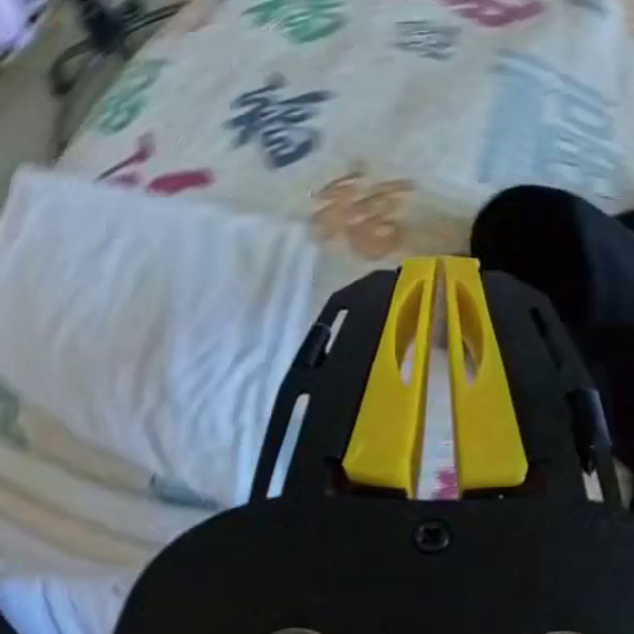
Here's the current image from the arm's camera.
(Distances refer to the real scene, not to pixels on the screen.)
**Question:** How far from the point at (145, 78) is the point at (347, 557)?
**Answer:** It's about 0.456 m.

**Question:** the depth at the point at (298, 4)?
**Answer:** The point at (298, 4) sits about 0.331 m away.

**Question:** The point at (347, 557) is how far from the camera?
**Answer:** Looks like 0.052 m.

**Question:** Given the point at (138, 252) and the point at (145, 78), return the one farther from the camera.
**Answer:** The point at (145, 78) is deeper.

**Question:** Between the point at (168, 207) and the point at (238, 338), how far is it?
**Answer:** Around 0.118 m, point to point.

**Question:** depth of the point at (499, 119)
**Answer:** Maybe 0.269 m.

